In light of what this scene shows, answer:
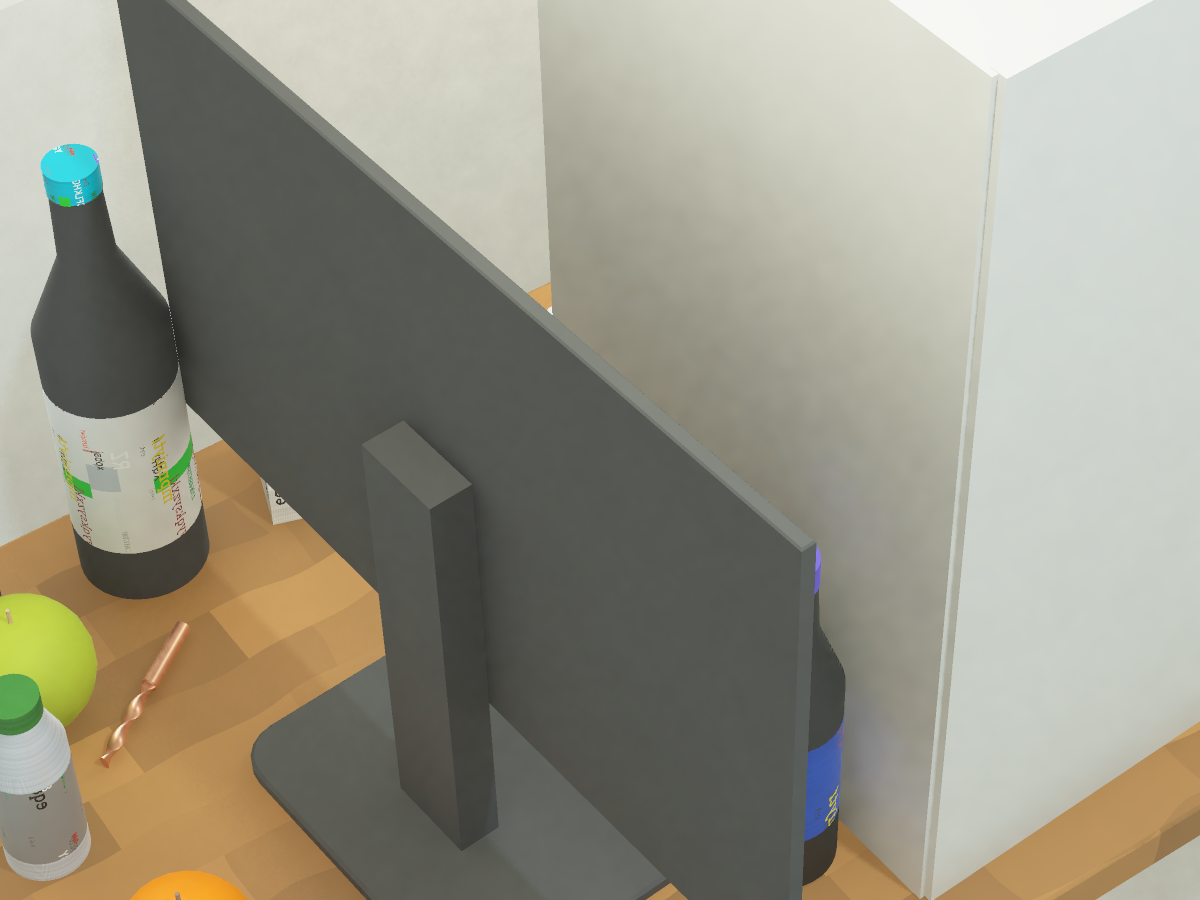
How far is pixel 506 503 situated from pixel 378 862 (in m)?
0.29

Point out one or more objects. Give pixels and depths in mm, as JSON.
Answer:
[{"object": "monitor", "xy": [479, 528], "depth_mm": 1495}]

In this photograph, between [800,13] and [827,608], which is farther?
[827,608]

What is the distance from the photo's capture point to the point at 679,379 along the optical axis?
159.1 cm

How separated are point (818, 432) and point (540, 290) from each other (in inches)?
19.88

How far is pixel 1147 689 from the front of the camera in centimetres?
165.2

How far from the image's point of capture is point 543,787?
5.529ft

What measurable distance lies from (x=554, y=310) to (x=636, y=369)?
0.243 feet

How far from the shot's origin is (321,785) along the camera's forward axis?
1.69 m

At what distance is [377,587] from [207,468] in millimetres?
260

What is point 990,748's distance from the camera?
1.58 m

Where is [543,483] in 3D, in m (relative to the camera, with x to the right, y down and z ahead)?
(-0.026, 0.015, 1.409)

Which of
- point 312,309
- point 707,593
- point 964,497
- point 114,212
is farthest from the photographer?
point 114,212

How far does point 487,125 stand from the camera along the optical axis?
83.62 inches

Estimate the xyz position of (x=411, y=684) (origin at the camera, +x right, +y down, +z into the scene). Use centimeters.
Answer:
(-9.7, 12.0, 159.6)

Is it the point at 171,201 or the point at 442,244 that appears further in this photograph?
the point at 171,201

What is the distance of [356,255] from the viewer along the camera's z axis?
145.6cm

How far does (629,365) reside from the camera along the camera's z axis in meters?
1.63
